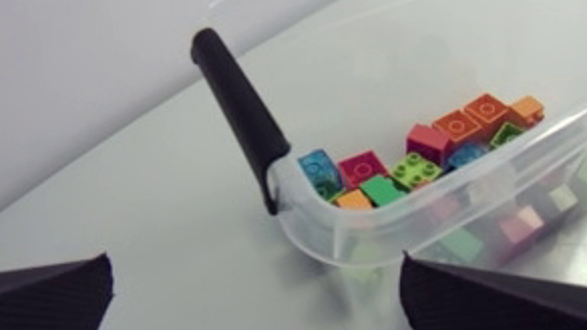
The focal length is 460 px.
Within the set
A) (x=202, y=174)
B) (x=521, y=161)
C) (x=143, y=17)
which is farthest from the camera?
(x=143, y=17)

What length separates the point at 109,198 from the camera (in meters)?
0.408

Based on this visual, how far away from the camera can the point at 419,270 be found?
99 mm

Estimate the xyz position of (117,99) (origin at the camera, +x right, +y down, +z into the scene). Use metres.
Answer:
(-0.192, -0.072, 0.471)

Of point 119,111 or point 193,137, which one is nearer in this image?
point 193,137

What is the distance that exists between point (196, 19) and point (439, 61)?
0.287 metres

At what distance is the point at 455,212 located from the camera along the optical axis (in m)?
0.159

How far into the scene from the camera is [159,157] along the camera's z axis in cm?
43.5

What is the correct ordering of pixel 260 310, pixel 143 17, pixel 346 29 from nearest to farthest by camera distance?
pixel 346 29
pixel 260 310
pixel 143 17

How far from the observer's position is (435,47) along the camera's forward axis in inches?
12.10

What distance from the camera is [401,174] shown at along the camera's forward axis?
0.336 meters

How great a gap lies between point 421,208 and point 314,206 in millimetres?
37

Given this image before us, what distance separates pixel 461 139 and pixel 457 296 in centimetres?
28.9

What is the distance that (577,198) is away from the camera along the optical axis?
0.284m

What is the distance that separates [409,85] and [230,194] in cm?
17.6

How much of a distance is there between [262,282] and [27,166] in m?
0.296

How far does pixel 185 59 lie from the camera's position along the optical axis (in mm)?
503

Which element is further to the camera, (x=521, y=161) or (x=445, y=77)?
(x=445, y=77)

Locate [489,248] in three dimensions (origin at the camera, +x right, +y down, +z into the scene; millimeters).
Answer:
(121, 51, 259)

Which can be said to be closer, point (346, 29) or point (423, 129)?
point (346, 29)

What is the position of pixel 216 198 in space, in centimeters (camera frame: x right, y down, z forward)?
(-6.6, 2.9, 38.9)

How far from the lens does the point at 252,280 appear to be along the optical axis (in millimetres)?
329

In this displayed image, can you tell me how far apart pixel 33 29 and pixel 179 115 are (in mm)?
180
